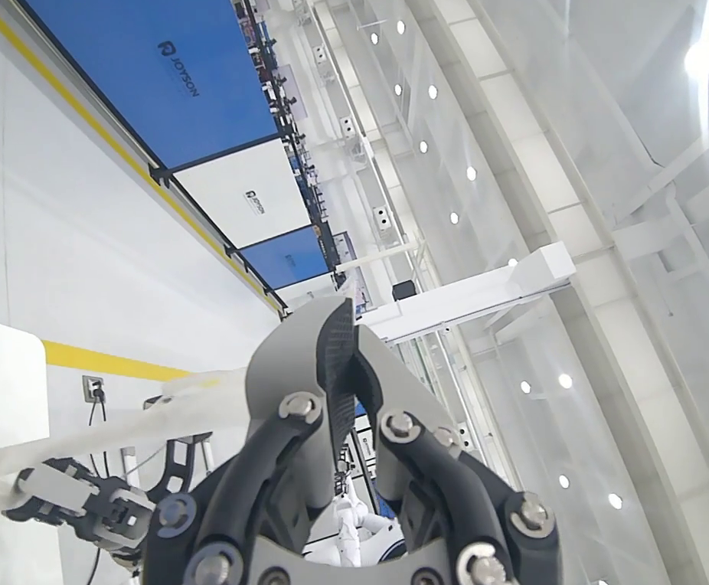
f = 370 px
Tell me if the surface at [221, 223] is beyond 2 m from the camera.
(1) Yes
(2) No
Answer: (1) Yes
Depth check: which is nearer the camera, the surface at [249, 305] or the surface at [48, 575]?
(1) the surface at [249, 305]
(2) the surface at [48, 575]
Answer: (2) the surface at [48, 575]
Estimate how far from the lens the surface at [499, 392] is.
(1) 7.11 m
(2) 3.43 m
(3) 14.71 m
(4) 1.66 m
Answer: (1) 7.11 m
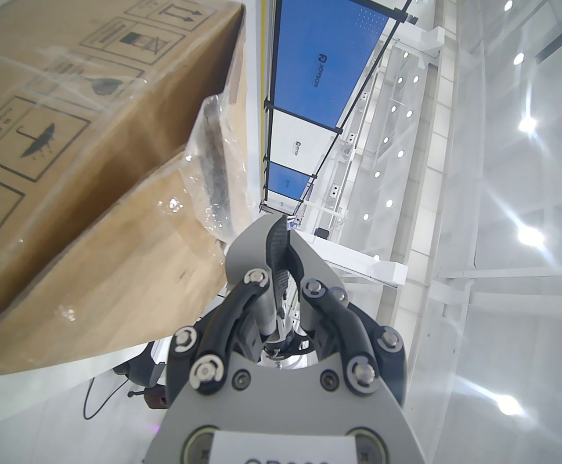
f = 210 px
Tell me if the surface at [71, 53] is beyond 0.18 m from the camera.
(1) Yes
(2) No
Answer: (2) No
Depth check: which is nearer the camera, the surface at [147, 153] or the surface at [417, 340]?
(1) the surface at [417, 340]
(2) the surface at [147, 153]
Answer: (2) the surface at [147, 153]
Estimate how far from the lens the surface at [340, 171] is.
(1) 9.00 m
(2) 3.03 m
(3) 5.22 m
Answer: (1) 9.00 m
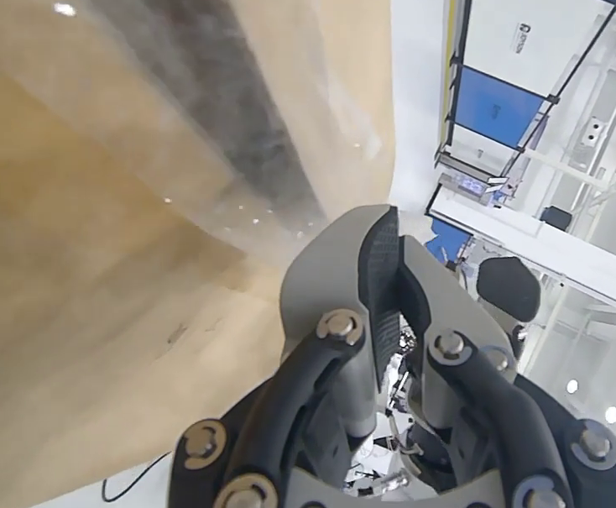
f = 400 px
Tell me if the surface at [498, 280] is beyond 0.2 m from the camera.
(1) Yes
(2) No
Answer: (1) Yes
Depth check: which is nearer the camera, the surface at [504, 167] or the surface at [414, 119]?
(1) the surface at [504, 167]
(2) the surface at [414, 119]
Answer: (2) the surface at [414, 119]
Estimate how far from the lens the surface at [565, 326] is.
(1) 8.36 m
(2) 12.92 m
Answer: (1) 8.36 m
